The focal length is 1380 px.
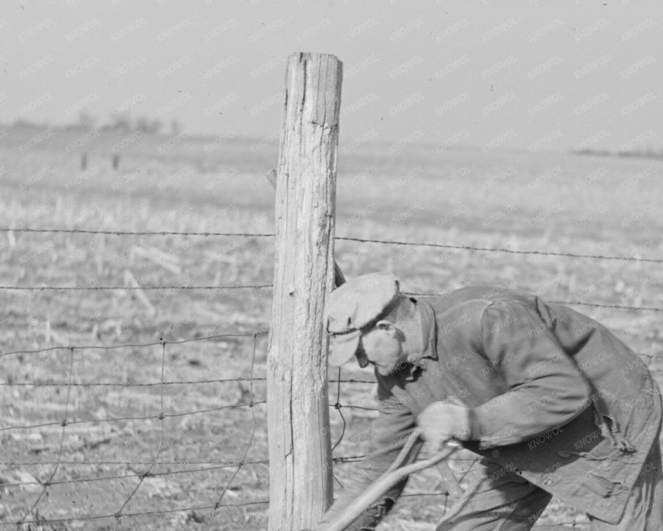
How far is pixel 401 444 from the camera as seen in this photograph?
14.0 feet

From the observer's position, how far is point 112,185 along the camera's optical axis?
3847 cm

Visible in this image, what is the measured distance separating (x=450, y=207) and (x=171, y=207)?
7345 mm

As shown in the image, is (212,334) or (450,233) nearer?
(212,334)

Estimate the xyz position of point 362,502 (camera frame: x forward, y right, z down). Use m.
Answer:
(4.05, 0.09, 0.70)

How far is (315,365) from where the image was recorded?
4478 millimetres

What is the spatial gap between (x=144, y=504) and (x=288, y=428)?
2.66 metres

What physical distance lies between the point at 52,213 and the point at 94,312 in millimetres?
9087

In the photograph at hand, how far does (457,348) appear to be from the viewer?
396cm

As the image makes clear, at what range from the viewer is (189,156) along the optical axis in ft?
207

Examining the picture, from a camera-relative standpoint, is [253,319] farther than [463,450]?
Yes

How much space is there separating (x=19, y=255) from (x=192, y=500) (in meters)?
9.48

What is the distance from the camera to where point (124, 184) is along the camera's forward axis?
3918 centimetres

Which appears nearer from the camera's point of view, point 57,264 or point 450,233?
point 57,264

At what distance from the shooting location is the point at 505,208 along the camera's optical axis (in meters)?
31.8

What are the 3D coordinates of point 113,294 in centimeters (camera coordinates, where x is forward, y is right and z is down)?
(1361, -211, 29)

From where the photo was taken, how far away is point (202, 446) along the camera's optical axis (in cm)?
819

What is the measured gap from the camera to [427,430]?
3.83 metres

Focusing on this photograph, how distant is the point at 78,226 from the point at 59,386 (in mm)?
11774

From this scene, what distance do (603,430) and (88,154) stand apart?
56708mm

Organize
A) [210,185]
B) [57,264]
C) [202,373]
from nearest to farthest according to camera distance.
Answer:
[202,373] → [57,264] → [210,185]

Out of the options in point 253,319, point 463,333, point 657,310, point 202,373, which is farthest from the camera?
point 253,319

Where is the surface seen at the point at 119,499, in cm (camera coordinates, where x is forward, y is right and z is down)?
(707, -107, 119)
